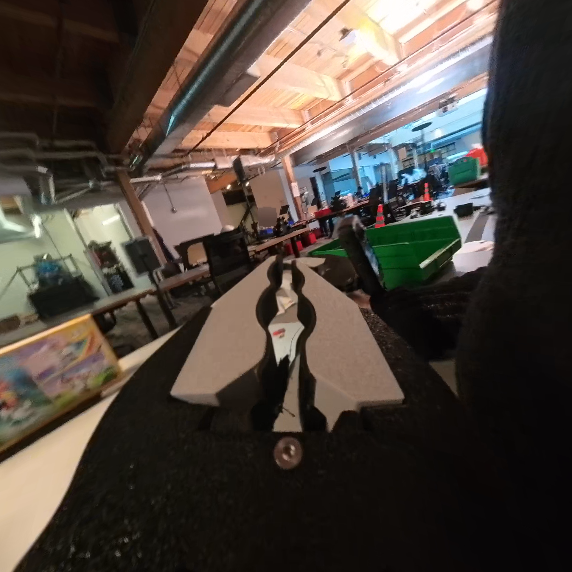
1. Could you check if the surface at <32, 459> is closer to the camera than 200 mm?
No.
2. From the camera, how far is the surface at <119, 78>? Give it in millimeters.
About 3068 mm.
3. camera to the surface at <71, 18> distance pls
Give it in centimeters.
About 216.4 cm.
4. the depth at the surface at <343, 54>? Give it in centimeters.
About 442.7 cm.
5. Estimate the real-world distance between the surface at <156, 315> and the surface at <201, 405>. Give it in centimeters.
About 477.1 cm.
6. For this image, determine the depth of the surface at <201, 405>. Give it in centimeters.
About 6.2 cm.
